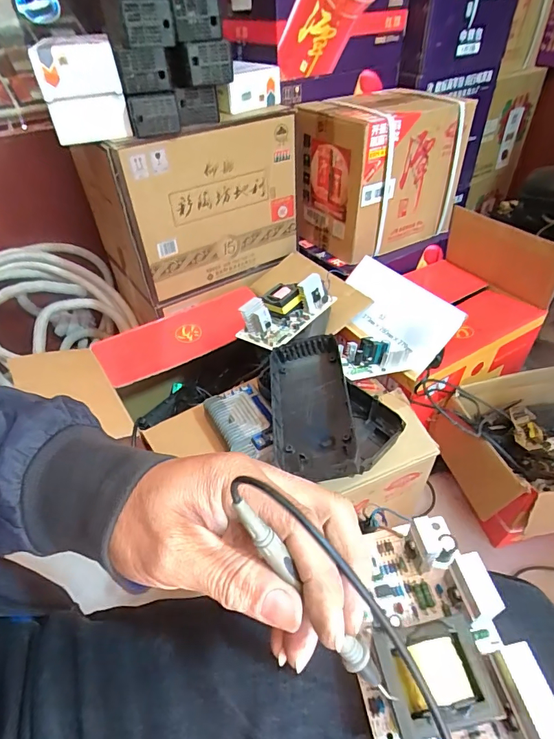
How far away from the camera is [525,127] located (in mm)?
1409

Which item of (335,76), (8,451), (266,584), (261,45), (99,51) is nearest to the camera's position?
(266,584)

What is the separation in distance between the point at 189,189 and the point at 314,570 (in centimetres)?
76.7

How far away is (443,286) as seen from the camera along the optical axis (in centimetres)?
100.5

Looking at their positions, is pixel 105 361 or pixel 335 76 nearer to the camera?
pixel 105 361

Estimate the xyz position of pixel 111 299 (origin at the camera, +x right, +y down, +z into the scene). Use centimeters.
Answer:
(-44.1, -18.7, 111.2)

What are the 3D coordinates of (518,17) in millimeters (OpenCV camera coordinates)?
(661, -962, 1140)

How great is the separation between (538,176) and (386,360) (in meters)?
0.993

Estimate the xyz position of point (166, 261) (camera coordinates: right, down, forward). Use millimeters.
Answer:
(-224, -219, 841)

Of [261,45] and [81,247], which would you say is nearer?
[261,45]

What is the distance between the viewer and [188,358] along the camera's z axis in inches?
33.26

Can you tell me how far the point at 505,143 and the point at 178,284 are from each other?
1231 mm

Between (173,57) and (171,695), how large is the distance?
0.811 meters

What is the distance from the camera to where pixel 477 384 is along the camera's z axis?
2.719ft

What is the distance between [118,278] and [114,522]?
998 mm

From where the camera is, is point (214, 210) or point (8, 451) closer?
point (8, 451)

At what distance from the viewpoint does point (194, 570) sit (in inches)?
7.32

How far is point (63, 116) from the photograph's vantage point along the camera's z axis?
25.51 inches

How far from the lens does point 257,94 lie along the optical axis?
824 mm

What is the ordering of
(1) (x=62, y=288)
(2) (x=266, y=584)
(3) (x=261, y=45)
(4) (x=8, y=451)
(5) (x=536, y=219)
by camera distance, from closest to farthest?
(2) (x=266, y=584), (4) (x=8, y=451), (3) (x=261, y=45), (1) (x=62, y=288), (5) (x=536, y=219)

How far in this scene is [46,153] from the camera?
0.964m

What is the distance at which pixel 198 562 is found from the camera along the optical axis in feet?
0.613

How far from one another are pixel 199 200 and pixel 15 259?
53.0 cm
